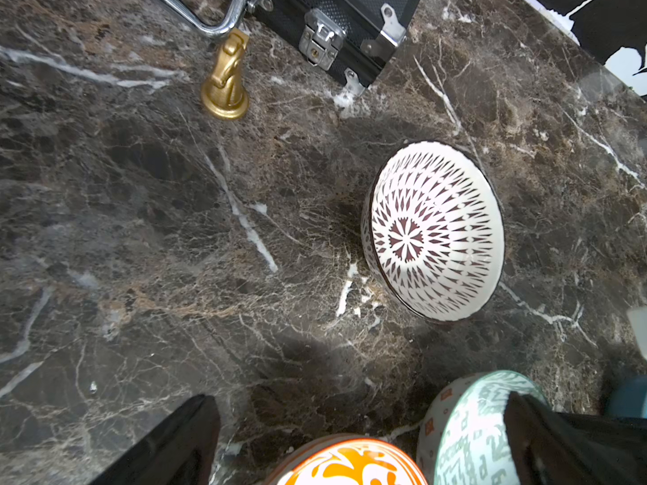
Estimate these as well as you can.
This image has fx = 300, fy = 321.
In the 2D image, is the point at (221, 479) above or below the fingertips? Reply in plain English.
In the 2D image, the point at (221, 479) is below the fingertips.
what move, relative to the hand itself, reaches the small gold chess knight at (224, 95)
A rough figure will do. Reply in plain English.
82 millimeters to the left, 79 millimeters up and 135 millimeters forward from the fingertips.
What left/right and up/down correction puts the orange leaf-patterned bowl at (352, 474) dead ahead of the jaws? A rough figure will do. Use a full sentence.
4 millimeters to the left and 86 millimeters down should do it.
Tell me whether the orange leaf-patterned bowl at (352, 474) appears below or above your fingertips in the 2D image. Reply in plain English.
The orange leaf-patterned bowl at (352, 474) appears below the fingertips in the 2D image.
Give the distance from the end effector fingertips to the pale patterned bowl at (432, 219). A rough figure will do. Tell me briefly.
It's 156 millimeters.
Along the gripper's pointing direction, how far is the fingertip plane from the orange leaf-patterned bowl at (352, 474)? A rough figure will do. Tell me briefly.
Still 26 millimeters.
